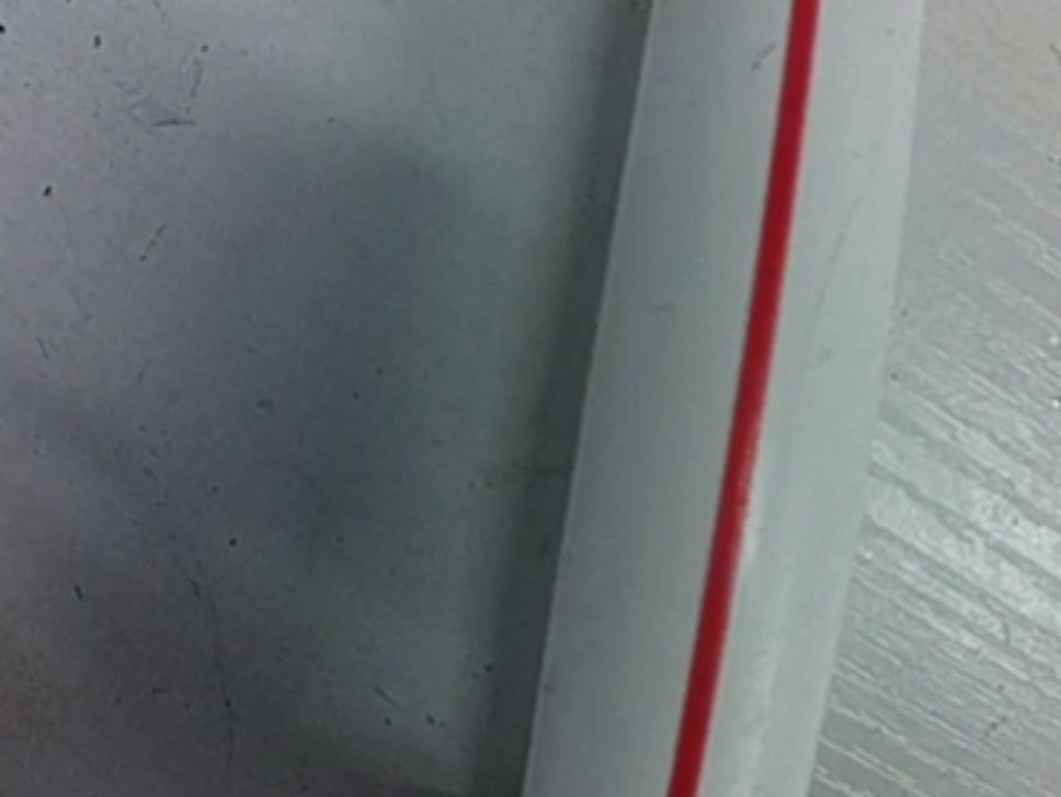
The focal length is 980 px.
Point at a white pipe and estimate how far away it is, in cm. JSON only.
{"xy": [611, 775], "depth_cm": 8.8}
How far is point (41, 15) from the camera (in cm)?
10.1
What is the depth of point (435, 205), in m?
0.099
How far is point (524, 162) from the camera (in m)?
0.099
